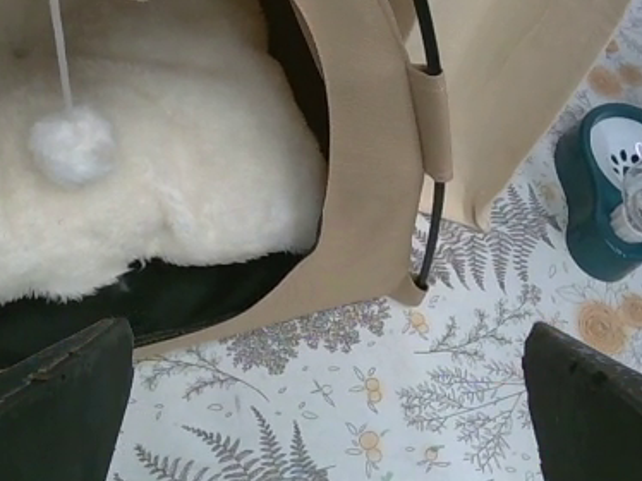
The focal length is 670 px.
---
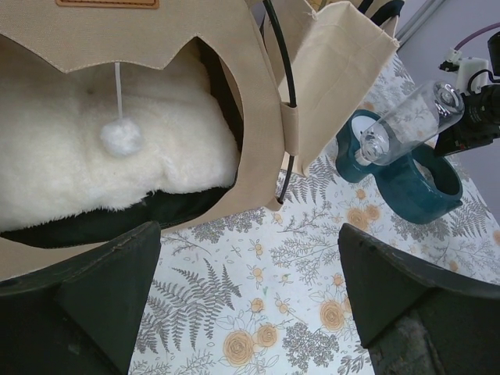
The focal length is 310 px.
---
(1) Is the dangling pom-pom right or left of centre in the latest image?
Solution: Left.
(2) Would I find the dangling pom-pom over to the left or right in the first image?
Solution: Left.
